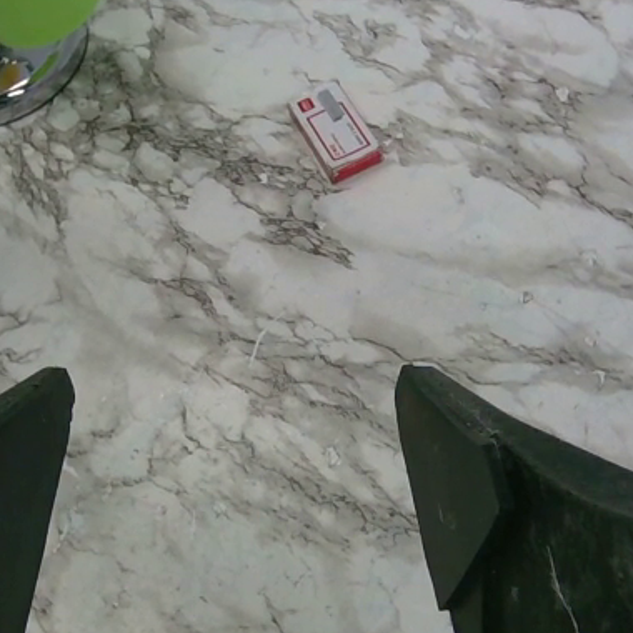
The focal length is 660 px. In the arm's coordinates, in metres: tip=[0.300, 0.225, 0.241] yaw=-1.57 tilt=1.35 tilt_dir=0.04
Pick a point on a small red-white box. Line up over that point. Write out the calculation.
Small red-white box: pixel (343, 144)
Going straight down, the gripper lands at: (323, 521)
Error right in the picture ≈ 0.028 m
Error up in the picture ≈ 0.230 m
Picture right, in the arm's axes = (cos(yaw), sin(yaw)) = (cos(-1.57), sin(-1.57)) = (0.001, -1.000)
Picture up, in the arm's axes = (-sin(yaw), cos(yaw)) = (1.000, 0.001)
Move = error right × picture right + error up × picture up = 0.028 × (0.001, -1.000) + 0.230 × (1.000, 0.001) = (0.230, -0.028) m
Goal = tip + move = (0.300, 0.225) + (0.230, -0.028) = (0.530, 0.197) m
Distance to move = √(0.230² + (-0.028)²) = 0.232 m
Lined up already (within 0.02 m)? 0.232 ≥ 0.02, so no
